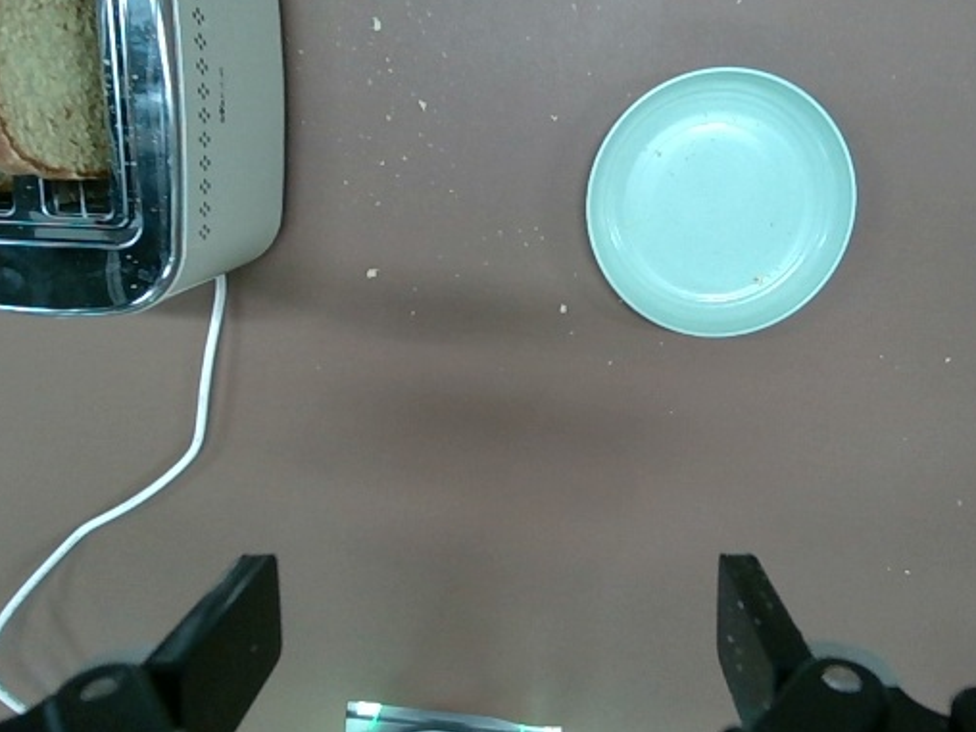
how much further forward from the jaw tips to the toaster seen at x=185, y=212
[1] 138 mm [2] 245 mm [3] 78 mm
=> 2
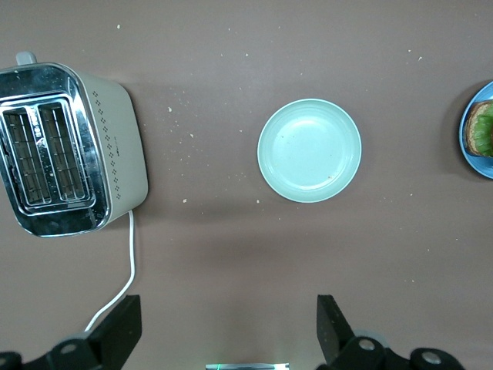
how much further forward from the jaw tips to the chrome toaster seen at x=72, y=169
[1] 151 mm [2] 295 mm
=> 2
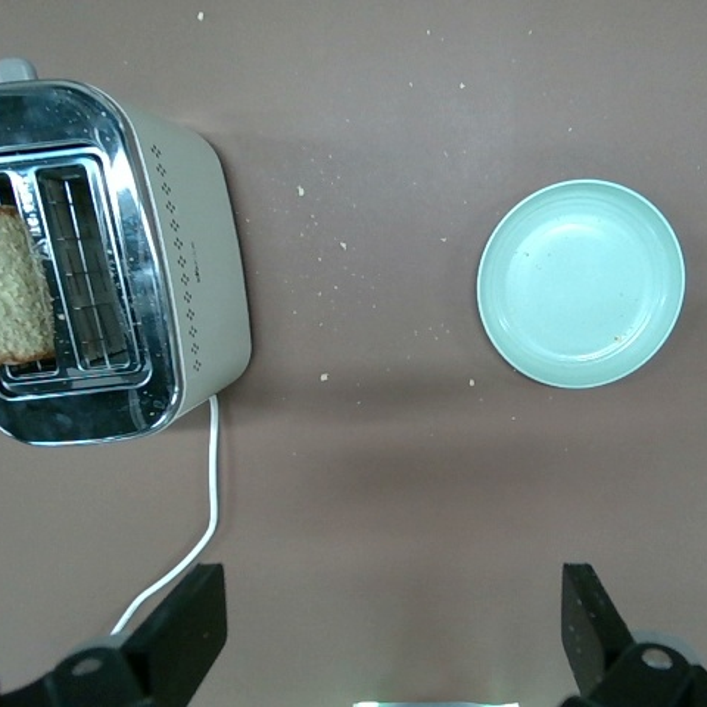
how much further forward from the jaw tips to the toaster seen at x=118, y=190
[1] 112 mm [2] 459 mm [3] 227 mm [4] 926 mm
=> 3
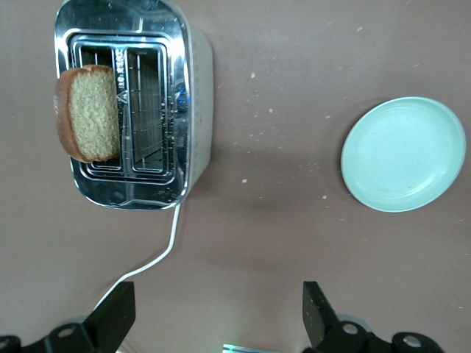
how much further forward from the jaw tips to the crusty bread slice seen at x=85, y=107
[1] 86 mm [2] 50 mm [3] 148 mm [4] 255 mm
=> 3
